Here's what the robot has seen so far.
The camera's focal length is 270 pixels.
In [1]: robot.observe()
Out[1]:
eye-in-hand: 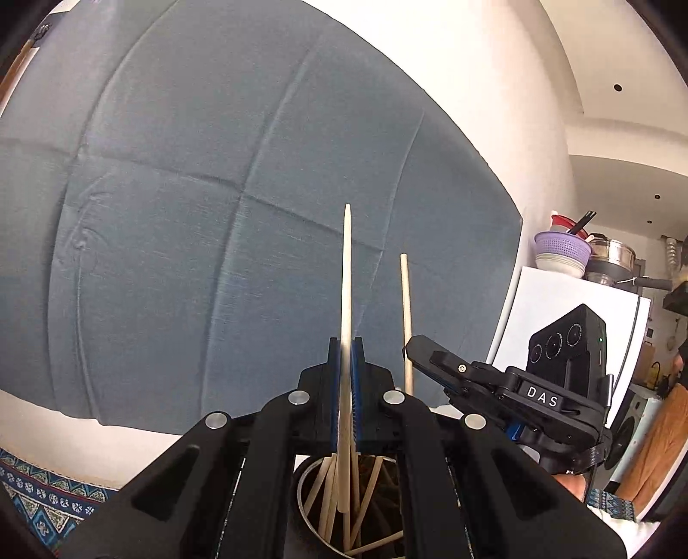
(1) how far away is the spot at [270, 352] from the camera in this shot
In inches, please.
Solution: 12.0 inches
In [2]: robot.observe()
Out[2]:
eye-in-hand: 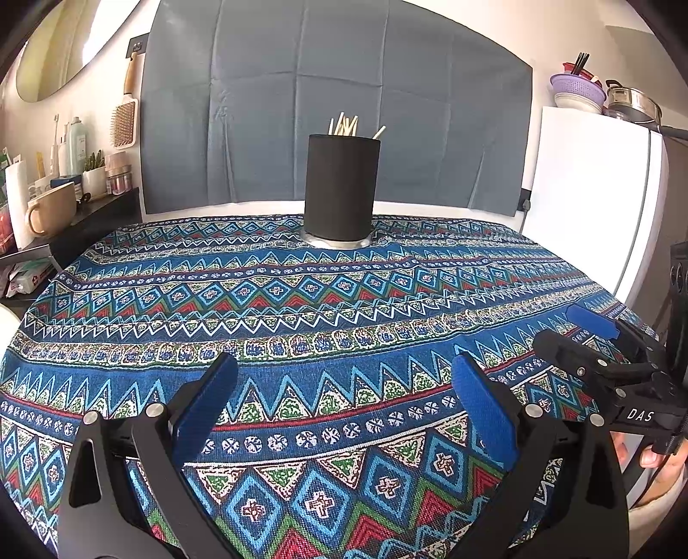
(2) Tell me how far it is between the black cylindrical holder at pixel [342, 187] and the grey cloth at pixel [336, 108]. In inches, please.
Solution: 12.5 inches
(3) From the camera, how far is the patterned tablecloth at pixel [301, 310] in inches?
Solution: 9.8 inches
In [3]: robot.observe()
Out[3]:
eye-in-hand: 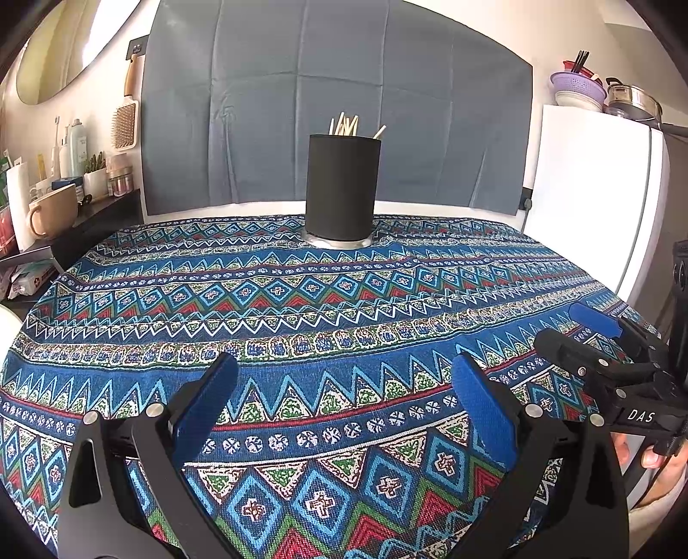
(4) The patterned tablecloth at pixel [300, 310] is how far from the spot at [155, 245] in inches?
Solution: 11.7 inches
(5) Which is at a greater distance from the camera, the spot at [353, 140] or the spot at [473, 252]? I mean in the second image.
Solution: the spot at [473, 252]
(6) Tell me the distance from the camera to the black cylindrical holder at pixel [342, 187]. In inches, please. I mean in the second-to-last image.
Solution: 13.8 inches
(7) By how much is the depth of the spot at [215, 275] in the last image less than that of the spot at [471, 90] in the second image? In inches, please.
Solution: 10.5 inches
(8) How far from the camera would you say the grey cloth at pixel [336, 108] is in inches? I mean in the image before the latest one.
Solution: 20.3 inches
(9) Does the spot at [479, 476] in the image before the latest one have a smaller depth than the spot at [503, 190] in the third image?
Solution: yes
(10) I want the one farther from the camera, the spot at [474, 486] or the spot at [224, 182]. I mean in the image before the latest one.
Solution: the spot at [224, 182]
